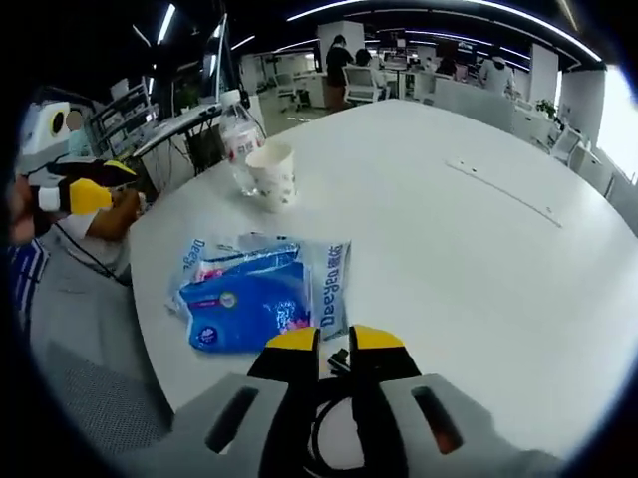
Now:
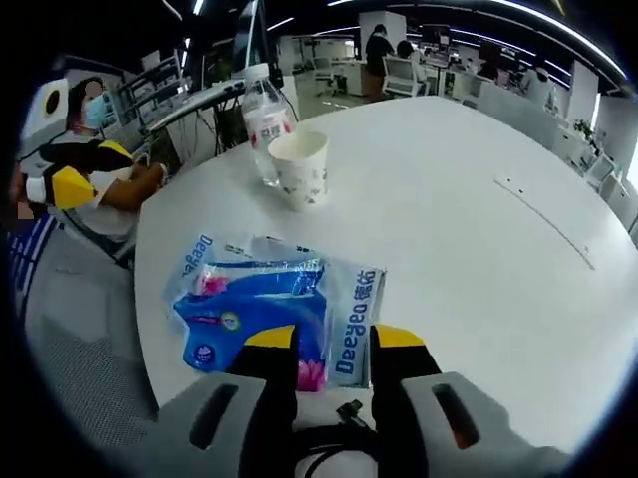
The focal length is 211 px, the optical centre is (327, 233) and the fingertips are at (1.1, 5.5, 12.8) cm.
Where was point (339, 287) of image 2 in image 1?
[313, 261]
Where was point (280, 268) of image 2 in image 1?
[264, 254]
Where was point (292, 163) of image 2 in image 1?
[266, 171]
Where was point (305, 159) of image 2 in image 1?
[276, 166]
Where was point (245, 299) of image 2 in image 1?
[239, 277]
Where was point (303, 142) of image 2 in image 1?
[274, 152]
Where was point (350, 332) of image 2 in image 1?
[327, 291]
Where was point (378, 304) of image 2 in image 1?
[347, 268]
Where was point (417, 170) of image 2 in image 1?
[375, 167]
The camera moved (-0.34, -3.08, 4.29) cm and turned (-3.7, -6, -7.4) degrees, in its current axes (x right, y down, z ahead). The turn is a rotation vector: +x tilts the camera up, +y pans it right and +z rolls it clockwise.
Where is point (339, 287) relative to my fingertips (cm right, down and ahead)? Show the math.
Same point in image 1: (313, 261)
Lens distortion: small
Without the rotation = (313, 261) rotated by (3.7, 6, 7.4) degrees = (332, 247)
Disparity in y = 247 - 287 = -40 px
Pixels from centre = 247 - 233 = 14 px
Depth = (focal length * move down - pixels from centre * move ahead) / disparity = (211 * (-3.08) - 14 * 4.29) / (-40) = (-649.88 - 60.06) / (-40) = -709.94 / (-40) = 17.7 cm
Right of the camera = (x - centre x) * depth / focal length = (339 - 327) * 17.7 / 211 = 1.0 cm
Down from the camera = (y - centre y) * depth / focal length = (287 - 233) * 17.7 / 211 = 4.5 cm
Offset = (right, down, depth) - fingertips = (1.0, 4.5, 17.7) - (1.1, 5.5, 12.8) = (-0.1, -1.0, 4.9) cm
If I closed now, would that point be between the fingertips? no
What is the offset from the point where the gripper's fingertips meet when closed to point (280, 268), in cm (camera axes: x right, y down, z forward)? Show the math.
Same point in image 1: (264, 254)
Lens distortion: small
Without the rotation = (264, 254) rotated by (3.7, 6, 7.4) degrees = (286, 233)
Disparity in y = 233 - 268 = -35 px
Pixels from centre = 233 - 233 = 0 px
Depth = (focal length * move down - pixels from centre * move ahead) / disparity = (211 * (-3.08) - 0 * 4.29) / (-35) = (-649.88 - 0) / (-35) = -649.88 / (-35) = 18.6 cm
Right of the camera ≈ -4.3 cm
Down from the camera ≈ 3.2 cm
Offset = (right, down, depth) - fingertips = (-4.3, 3.2, 18.6) - (1.1, 5.5, 12.8) = (-5.4, -2.3, 5.8) cm
If I closed now, would that point be between the fingertips? no
